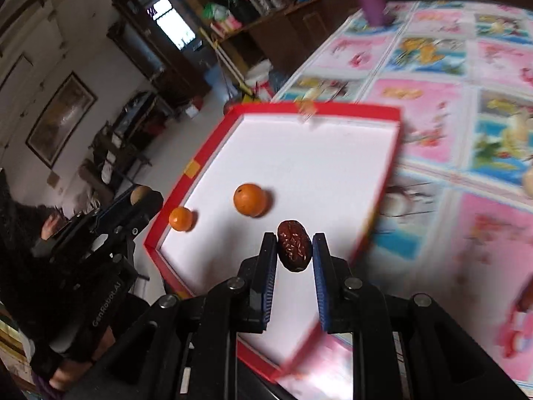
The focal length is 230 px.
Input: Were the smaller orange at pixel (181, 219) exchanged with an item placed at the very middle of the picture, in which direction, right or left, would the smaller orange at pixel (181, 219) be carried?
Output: right
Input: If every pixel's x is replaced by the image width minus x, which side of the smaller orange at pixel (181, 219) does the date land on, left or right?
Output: left
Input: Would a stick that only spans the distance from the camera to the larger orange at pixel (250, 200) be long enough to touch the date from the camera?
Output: yes
